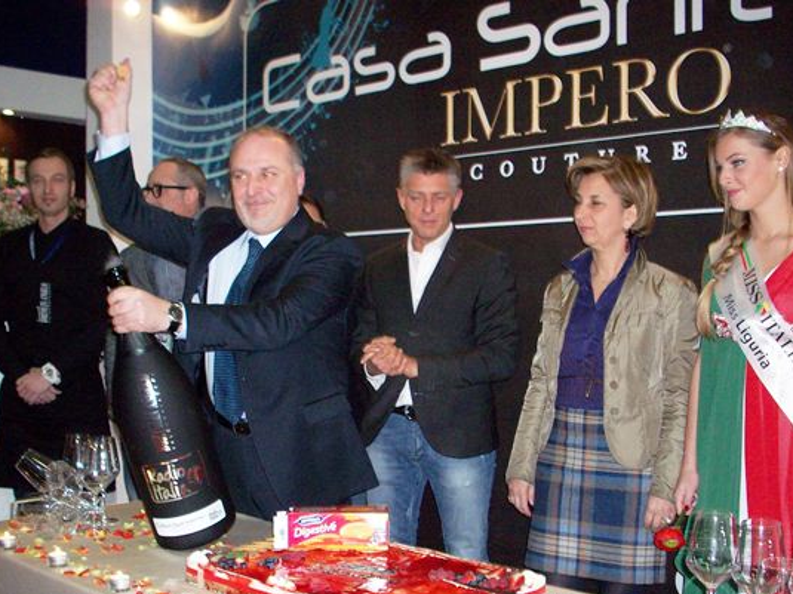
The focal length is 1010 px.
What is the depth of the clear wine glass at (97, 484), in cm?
247.0
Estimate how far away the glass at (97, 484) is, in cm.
247.0
